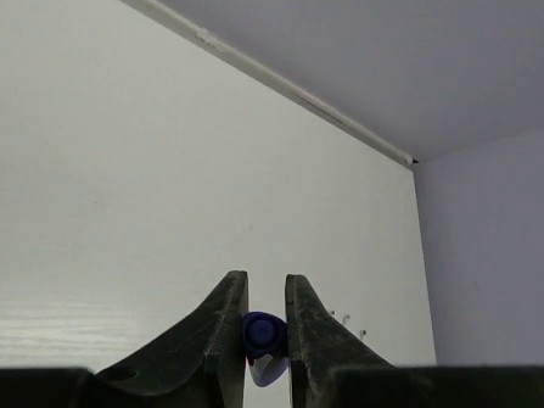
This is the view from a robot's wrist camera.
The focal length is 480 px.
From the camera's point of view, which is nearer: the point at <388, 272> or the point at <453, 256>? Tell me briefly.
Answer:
The point at <388, 272>, by the look of it.
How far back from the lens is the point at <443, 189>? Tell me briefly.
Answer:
90.0 centimetres or so.
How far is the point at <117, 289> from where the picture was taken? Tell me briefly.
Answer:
Roughly 38.3 centimetres.
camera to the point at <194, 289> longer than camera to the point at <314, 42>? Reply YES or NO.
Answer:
NO
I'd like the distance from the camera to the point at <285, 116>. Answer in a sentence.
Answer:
I'd say 63.0 centimetres.
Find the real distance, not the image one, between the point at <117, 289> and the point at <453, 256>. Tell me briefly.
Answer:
Around 66.1 centimetres, point to point.
